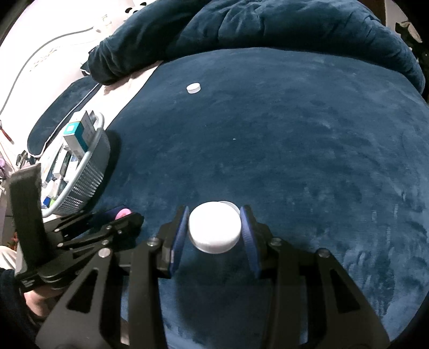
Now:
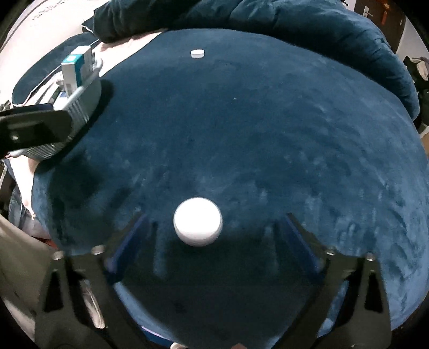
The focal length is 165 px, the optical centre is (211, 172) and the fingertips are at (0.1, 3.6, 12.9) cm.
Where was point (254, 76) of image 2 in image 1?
[252, 102]
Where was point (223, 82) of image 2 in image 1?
[222, 118]
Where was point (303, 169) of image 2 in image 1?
[309, 208]
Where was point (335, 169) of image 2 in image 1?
[344, 198]
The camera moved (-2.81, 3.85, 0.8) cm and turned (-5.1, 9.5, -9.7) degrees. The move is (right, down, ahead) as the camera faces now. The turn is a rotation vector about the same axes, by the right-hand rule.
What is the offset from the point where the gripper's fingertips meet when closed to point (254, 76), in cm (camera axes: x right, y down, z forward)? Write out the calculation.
Same point in image 1: (252, 102)
Lens distortion: too large to triangulate
Estimated depth ≈ 24.5 cm
Right of the camera ≈ 7.5 cm
Down from the camera ≈ -16.5 cm
From the fingertips = (right, down, depth) - fingertips = (7.5, -16.5, 24.5) - (0.1, 3.6, 12.9) = (7.4, -20.1, 11.6) cm
Between the fingers? no
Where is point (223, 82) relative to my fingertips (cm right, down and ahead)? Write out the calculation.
Same point in image 1: (222, 118)
Lens distortion: too large to triangulate
Estimated depth ≈ 23.5 cm
Right of the camera ≈ 1.8 cm
Down from the camera ≈ -14.2 cm
From the fingertips = (right, down, depth) - fingertips = (1.8, -14.2, 23.5) - (0.1, 3.6, 12.9) = (1.7, -17.8, 10.6) cm
Between the fingers? no
